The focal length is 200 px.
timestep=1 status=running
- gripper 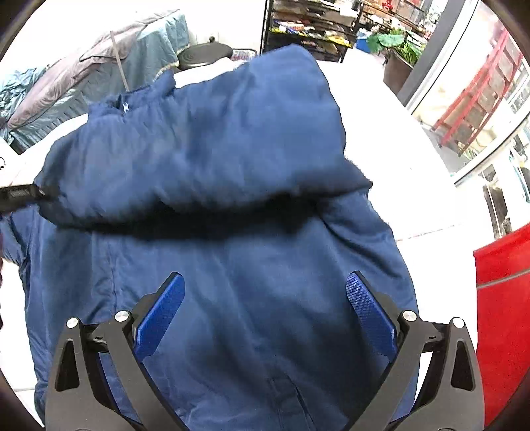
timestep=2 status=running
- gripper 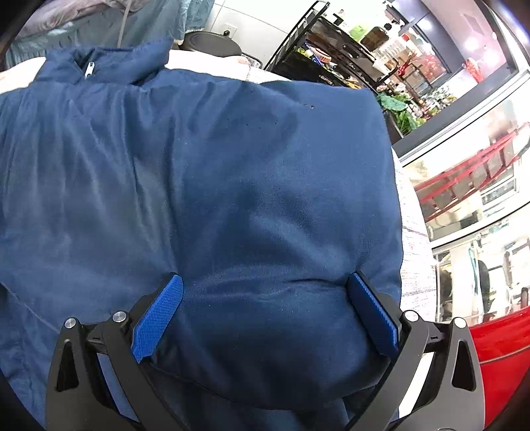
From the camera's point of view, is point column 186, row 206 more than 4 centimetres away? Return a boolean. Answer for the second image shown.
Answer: true
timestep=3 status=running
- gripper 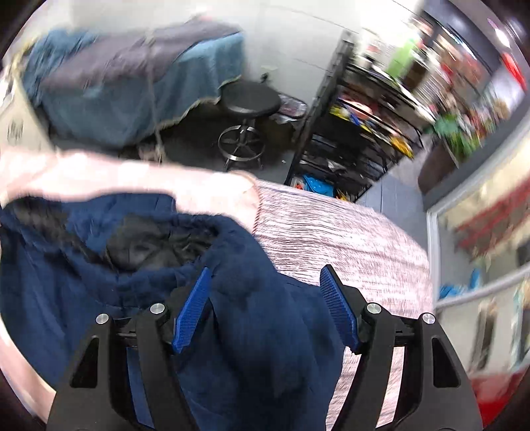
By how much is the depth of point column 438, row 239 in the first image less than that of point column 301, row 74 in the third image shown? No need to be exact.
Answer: 80 centimetres
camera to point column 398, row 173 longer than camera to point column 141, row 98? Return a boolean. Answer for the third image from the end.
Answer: false
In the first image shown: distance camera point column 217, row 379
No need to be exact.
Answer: 13 centimetres
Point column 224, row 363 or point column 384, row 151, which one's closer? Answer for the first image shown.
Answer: point column 224, row 363
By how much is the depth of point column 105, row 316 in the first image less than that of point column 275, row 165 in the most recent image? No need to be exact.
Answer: 108 centimetres
